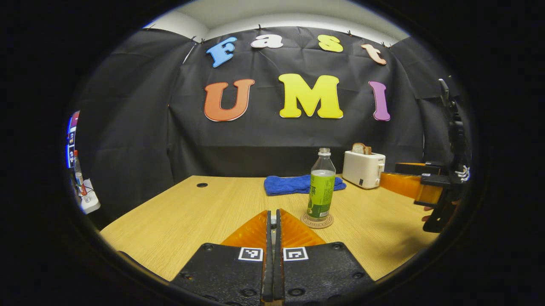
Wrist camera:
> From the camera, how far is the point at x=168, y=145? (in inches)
26.0 in
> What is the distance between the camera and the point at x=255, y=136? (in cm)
68.9 cm
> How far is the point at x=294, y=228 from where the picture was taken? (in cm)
10.1 cm
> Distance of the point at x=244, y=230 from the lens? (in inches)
3.8 in
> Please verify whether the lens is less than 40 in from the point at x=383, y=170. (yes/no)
Yes
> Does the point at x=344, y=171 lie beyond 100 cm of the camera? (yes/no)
No
